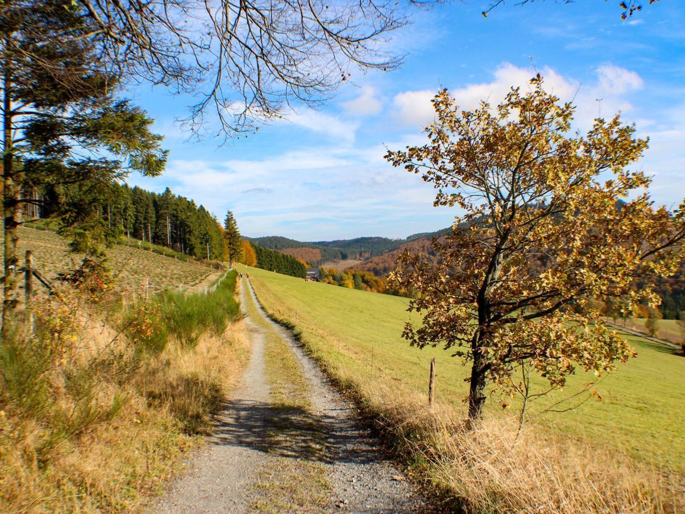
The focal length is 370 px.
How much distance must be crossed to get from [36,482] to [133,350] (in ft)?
13.4

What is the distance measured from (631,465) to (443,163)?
19.1ft

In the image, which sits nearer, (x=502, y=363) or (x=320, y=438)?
(x=502, y=363)

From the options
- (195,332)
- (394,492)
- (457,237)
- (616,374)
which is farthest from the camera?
(616,374)

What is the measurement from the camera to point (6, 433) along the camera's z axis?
403 centimetres

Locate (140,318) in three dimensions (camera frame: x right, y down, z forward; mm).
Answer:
(-3782, 1154, 7174)

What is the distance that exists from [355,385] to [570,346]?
5853mm

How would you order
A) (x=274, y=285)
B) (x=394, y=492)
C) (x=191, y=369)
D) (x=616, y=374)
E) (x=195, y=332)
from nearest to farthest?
(x=394, y=492) → (x=191, y=369) → (x=195, y=332) → (x=616, y=374) → (x=274, y=285)

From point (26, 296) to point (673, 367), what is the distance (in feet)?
191

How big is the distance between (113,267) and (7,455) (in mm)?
6197

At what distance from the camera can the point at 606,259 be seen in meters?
4.22

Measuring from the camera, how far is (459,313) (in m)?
5.91

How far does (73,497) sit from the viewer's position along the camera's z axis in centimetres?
389

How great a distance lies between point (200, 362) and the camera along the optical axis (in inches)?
381

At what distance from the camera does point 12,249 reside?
24.4 ft

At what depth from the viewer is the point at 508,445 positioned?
481 cm

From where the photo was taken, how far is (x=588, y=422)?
17.8 meters

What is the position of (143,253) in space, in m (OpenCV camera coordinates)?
(-32.90, -0.50, 63.23)

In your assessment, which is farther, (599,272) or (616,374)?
(616,374)

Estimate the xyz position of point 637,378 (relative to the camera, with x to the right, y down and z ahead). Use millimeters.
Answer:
(25684, 10536, 31773)

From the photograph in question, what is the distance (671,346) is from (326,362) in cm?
8824

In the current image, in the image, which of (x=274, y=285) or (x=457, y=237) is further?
(x=274, y=285)

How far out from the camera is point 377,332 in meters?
38.7
